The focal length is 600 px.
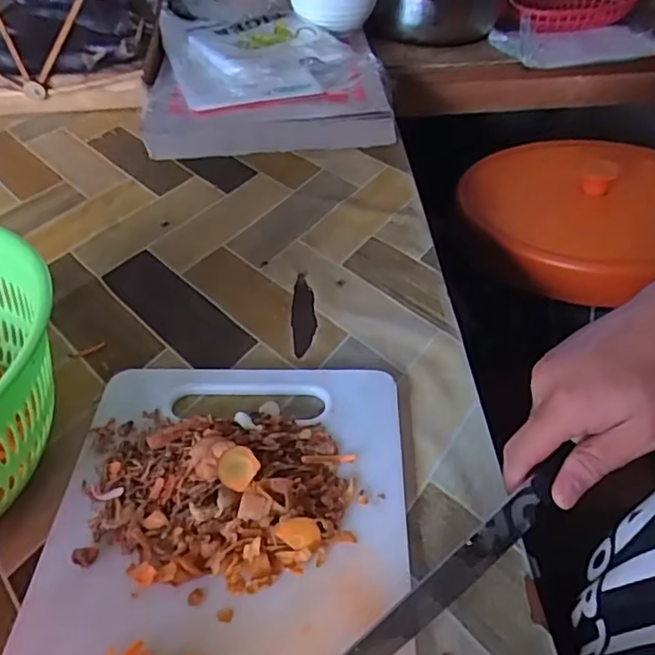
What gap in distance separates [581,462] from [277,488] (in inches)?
6.40

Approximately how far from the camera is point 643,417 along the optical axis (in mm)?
294

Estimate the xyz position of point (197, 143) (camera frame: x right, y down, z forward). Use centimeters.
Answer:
(-14.5, -20.6, 67.2)

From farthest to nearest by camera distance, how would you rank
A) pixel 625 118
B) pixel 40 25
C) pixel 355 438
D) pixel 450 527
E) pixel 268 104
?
1. pixel 625 118
2. pixel 40 25
3. pixel 268 104
4. pixel 355 438
5. pixel 450 527

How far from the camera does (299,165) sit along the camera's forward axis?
0.67 metres

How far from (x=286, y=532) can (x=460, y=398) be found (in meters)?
0.16

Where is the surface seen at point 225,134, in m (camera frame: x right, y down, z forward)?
(-0.113, -0.214, 0.667)

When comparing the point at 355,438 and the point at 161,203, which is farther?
the point at 161,203

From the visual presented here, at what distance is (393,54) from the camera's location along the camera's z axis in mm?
872

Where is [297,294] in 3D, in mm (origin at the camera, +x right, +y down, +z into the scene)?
(-25, -28, 500)

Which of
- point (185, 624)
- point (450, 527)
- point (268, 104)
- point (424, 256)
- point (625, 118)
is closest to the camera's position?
point (185, 624)

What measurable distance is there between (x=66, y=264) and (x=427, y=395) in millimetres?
337

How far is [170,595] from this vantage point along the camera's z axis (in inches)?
12.33

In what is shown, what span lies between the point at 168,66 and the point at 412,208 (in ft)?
1.31

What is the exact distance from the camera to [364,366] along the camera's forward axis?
0.43m

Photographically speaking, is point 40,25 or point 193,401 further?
point 40,25

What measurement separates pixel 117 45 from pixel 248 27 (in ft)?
0.59

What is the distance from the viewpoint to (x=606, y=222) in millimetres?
738

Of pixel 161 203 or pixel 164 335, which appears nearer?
pixel 164 335

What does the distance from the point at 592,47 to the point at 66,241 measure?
0.78 m

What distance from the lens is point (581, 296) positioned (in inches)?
25.69

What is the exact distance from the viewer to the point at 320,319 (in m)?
0.48

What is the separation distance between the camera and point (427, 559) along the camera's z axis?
0.33 meters
